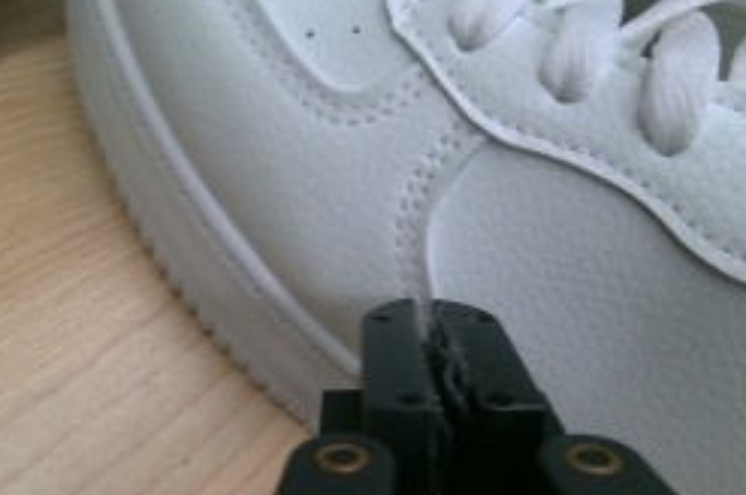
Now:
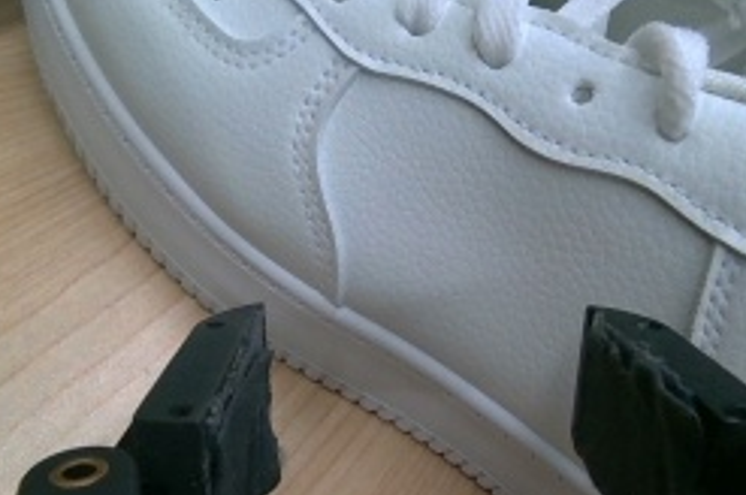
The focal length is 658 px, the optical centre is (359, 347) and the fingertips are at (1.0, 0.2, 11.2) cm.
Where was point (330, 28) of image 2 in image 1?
[453, 84]
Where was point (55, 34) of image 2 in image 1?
[105, 59]
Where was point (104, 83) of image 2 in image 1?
[161, 122]
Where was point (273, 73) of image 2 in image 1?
[377, 134]
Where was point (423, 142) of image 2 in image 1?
[561, 234]
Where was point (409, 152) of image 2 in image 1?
[540, 244]
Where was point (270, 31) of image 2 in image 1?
[376, 82]
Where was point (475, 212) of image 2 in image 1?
[617, 324]
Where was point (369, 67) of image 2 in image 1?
[500, 137]
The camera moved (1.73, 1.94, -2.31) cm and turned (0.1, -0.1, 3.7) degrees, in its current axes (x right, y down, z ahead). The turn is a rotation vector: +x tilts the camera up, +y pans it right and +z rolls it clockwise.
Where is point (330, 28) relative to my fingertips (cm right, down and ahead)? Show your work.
In image 1: (453, 84)
Lens distortion: small
Corrected for the turn = (453, 84) rotated by (-0.1, 0.1, -3.7) degrees = (437, 80)
Disparity in x = 437 - 330 = 107 px
Pixels from centre = 437 - 359 = 78 px
Depth = (focal length * move right - pixels from centre * move ahead) / disparity = (658 * 1.73 - 78 * (-2.31)) / 107 = (1138.34 - (-180.18)) / 107 = 1318.52 / 107 = 12.3 cm
Right of the camera = (x - centre x) * depth / focal length = (330 - 359) * 12.3 / 658 = -0.5 cm
Down from the camera = (y - centre y) * depth / focal length = (28 - 347) * 12.3 / 658 = -6.0 cm
From the fingertips = (right, down, depth) - fingertips = (-0.5, -6.0, 12.3) - (1.0, 0.2, 11.2) = (-1.5, -6.2, 1.1) cm
Between the fingers? no
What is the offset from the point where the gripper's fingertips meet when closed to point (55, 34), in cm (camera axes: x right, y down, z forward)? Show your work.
In image 1: (105, 59)
Lens distortion: small
Corrected for the turn = (105, 59) rotated by (-0.1, 0.1, -3.7) degrees = (89, 77)
Disparity in y = 77 - 34 = 43 px
Pixels from centre = 77 - 347 = -270 px
Depth = (focal length * move down - pixels from centre * move ahead) / disparity = (658 * 1.94 - (-270) * (-2.31)) / 43 = (1276.52 - 623.7) / 43 = 652.82 / 43 = 15.2 cm
Right of the camera = (x - centre x) * depth / focal length = (55 - 359) * 15.2 / 658 = -7.0 cm
Down from the camera = (y - centre y) * depth / focal length = (34 - 347) * 15.2 / 658 = -7.2 cm
From the fingertips = (right, down, depth) - fingertips = (-7.0, -7.2, 15.2) - (1.0, 0.2, 11.2) = (-8.0, -7.4, 4.0) cm
Between the fingers? no
